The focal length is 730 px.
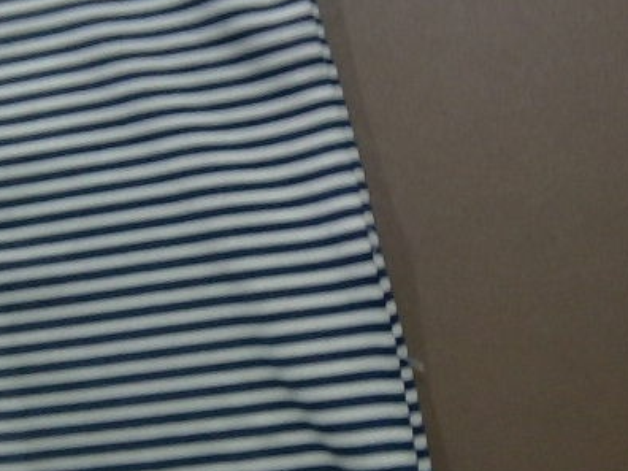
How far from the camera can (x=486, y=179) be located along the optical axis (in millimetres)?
198

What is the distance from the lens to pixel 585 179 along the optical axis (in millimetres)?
193

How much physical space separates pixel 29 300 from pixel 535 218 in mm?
147

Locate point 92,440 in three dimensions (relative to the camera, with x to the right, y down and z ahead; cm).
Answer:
(-6.2, 5.8, 21.3)

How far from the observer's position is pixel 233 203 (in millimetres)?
211

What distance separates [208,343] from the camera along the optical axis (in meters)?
0.209

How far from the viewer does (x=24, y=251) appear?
0.223 meters

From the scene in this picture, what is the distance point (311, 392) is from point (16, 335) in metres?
0.090

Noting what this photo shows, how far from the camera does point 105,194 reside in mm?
220

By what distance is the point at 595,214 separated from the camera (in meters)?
0.192

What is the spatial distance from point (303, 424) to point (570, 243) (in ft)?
0.286

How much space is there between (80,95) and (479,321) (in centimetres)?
13.5

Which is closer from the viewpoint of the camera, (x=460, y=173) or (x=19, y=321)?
(x=460, y=173)

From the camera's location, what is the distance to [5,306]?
0.223 m

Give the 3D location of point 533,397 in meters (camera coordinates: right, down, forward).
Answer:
(0.058, 0.043, 0.191)

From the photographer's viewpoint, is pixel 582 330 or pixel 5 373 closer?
pixel 582 330

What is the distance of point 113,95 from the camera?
22.3 cm

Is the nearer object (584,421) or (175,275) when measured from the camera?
(584,421)

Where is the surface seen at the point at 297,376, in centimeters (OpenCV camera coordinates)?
(-0.4, 3.8, 20.0)

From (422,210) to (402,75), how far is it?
39 mm

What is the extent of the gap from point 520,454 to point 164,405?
0.099m
